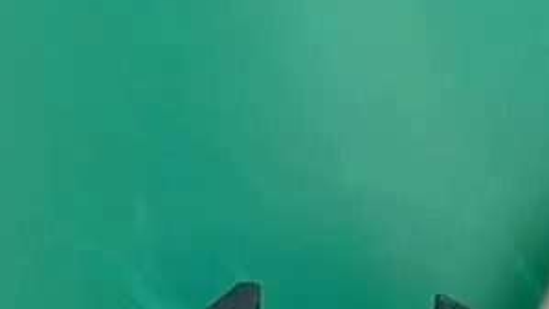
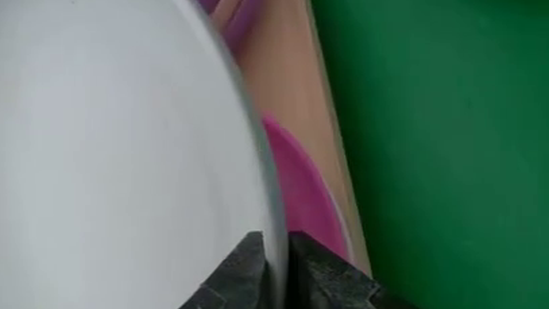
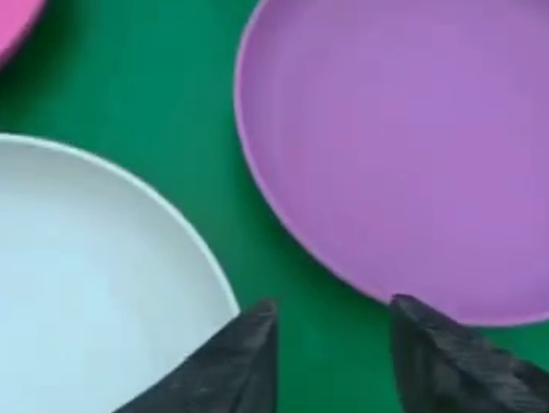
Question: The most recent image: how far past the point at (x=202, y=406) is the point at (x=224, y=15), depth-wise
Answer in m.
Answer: 0.191 m

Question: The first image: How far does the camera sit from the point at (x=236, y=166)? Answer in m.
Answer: 0.181 m

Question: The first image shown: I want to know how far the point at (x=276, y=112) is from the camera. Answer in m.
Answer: 0.183 m

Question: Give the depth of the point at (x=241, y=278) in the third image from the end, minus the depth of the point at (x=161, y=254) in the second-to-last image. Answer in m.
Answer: 0.031 m

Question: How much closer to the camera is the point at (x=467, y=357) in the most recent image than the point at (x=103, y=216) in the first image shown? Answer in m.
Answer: 0.111 m

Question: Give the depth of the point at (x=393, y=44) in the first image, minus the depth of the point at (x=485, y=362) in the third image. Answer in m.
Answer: 0.112 m

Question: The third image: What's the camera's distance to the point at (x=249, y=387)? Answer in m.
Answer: 0.071 m

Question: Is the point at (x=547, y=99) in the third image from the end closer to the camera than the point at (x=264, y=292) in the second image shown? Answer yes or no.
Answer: no

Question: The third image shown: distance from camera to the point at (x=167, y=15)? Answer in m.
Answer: 0.248 m

